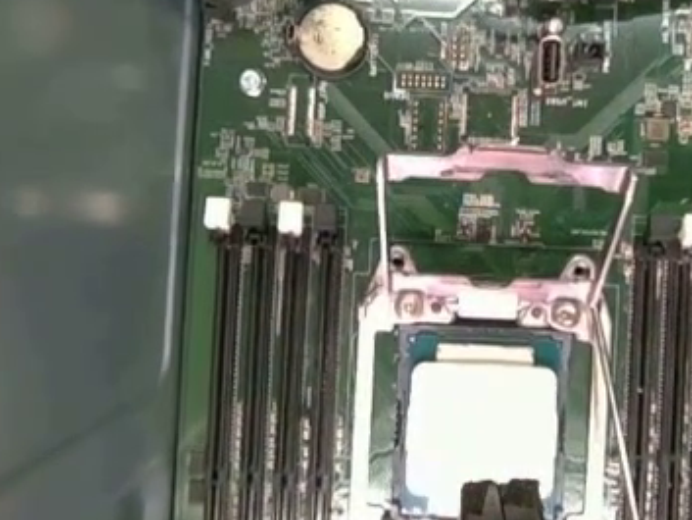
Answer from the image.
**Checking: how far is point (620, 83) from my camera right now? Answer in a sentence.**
In camera coordinates, point (620, 83) has a depth of 22 centimetres.

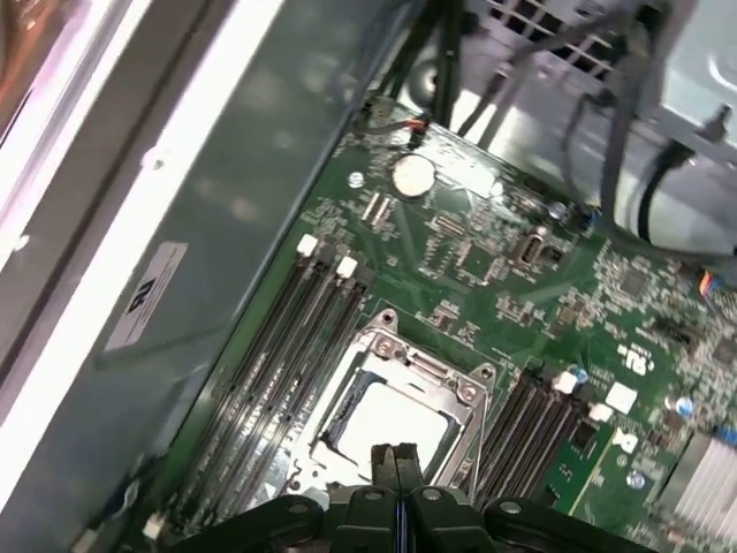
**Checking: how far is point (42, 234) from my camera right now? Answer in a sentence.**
In camera coordinates, point (42, 234) has a depth of 7 centimetres.

